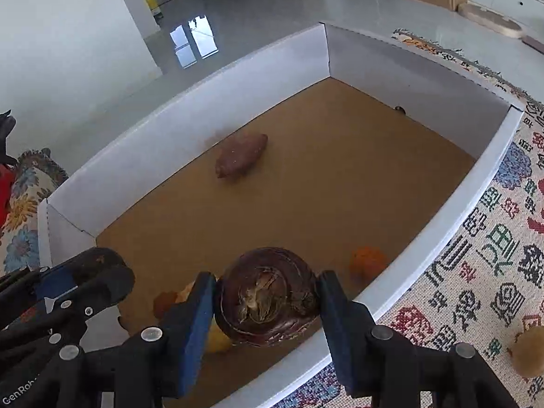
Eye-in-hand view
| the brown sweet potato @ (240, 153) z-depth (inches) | 13.0 |
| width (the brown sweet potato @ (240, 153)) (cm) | 5.2 |
